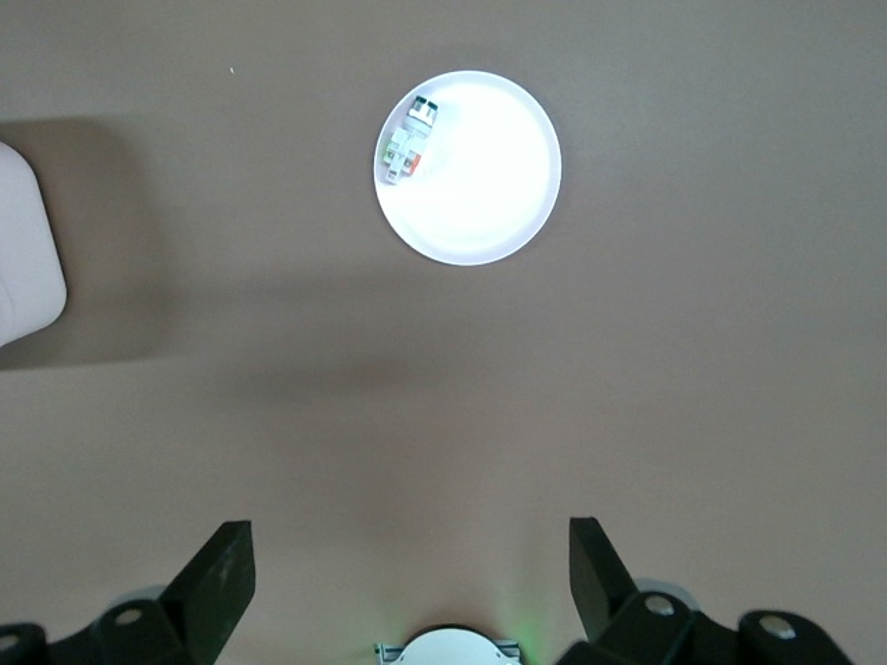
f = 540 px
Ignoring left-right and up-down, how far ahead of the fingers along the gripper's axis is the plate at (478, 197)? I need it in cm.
40.4 cm forward.
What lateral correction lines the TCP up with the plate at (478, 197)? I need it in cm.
Roughly 4.7 cm to the right for the plate at (478, 197).
